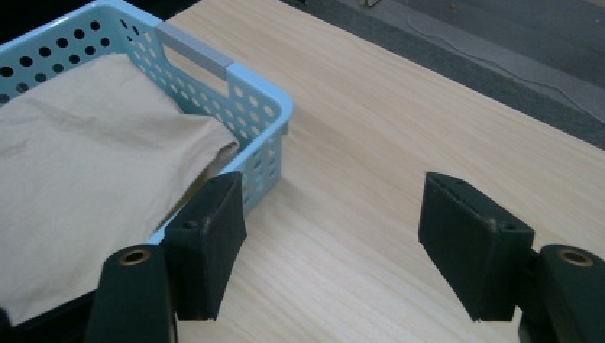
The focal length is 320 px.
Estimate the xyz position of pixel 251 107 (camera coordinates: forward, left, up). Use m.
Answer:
(0.236, 0.038, 0.048)

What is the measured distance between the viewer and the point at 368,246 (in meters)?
0.244

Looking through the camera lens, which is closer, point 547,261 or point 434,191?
point 547,261

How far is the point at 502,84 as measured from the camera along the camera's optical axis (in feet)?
4.477

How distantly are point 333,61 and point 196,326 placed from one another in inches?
11.60

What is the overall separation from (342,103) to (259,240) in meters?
0.166

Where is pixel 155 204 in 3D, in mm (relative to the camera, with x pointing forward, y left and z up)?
(216, 101, -23)

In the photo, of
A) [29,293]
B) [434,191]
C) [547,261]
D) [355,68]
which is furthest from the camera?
[355,68]

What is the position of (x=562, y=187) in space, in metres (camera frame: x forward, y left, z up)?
(0.278, -0.232, -0.014)

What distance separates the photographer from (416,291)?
8.95 inches

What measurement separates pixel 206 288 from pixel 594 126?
1685 mm

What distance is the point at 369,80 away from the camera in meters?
0.345

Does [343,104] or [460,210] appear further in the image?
[343,104]

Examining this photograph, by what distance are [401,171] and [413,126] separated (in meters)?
0.057

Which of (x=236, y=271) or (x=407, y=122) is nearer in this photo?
(x=236, y=271)

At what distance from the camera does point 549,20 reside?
163.2cm

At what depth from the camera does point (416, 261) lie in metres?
0.239

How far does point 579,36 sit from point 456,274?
2120 mm

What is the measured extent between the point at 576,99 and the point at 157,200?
172.4cm

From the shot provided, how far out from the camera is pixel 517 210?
26.4 centimetres

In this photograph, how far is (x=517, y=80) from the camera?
4.538ft

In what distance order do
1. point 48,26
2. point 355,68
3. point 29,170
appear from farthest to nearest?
point 355,68 > point 48,26 > point 29,170

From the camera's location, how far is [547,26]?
1606 millimetres
